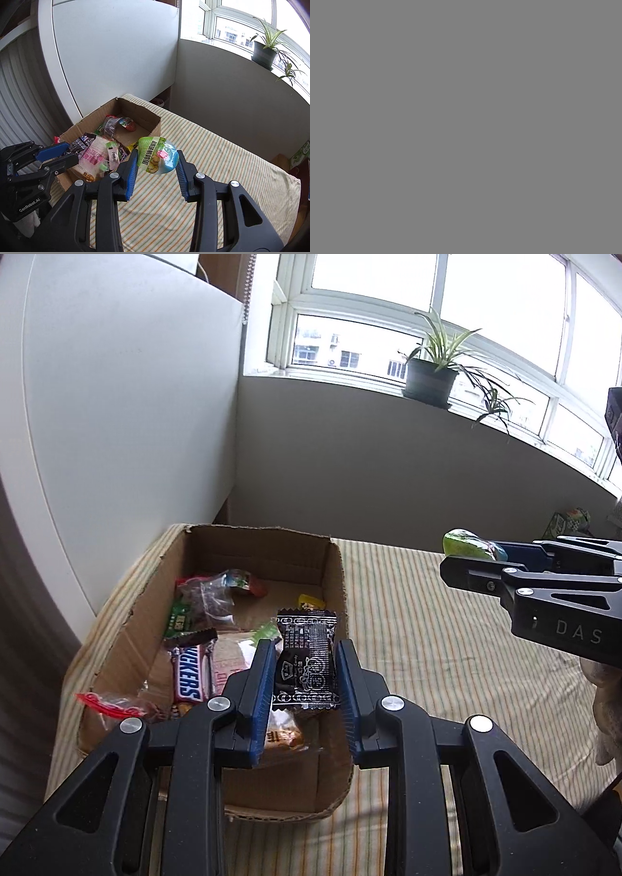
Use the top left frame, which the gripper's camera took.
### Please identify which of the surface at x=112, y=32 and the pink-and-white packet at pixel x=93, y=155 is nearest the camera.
pink-and-white packet at pixel x=93, y=155

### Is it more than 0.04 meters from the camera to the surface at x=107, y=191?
Yes

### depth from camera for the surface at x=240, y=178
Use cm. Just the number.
21.9

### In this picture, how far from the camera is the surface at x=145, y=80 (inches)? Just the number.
21.2

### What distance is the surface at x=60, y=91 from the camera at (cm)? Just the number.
23.6

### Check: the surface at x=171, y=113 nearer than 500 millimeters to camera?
Yes

